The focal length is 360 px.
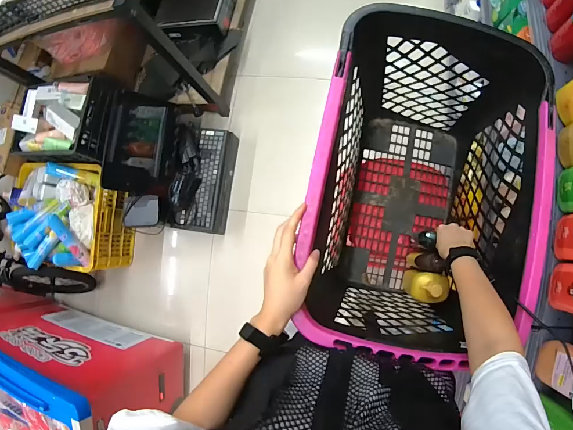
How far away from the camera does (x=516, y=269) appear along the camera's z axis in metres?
0.478

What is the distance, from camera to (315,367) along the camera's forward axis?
41.7 centimetres

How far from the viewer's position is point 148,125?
2.237 meters

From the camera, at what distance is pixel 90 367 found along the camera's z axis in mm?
940

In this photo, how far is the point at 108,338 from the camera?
3.954ft

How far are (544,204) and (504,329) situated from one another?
22.1 centimetres

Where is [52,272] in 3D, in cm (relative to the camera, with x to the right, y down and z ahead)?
(-108.5, 24.5, 135.9)

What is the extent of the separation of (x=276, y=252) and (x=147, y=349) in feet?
3.257

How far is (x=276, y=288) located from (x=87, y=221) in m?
1.062

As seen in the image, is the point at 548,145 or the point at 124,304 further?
the point at 124,304

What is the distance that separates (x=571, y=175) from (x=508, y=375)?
41.3cm

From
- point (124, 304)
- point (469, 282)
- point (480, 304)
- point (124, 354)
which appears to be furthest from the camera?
point (124, 304)

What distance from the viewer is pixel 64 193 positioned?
1229 millimetres

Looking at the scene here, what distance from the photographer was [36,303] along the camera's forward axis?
1.274m

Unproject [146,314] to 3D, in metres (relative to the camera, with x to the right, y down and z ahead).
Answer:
(-0.649, 0.442, 1.494)

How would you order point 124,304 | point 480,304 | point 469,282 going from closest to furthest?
point 480,304, point 469,282, point 124,304

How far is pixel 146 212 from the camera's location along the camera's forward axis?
4.103 feet

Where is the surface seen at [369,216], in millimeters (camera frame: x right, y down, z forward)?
(216, 4, 911)

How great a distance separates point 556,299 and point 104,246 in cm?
146.3

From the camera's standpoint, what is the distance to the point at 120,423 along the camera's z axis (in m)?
0.335

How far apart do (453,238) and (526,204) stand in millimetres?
147
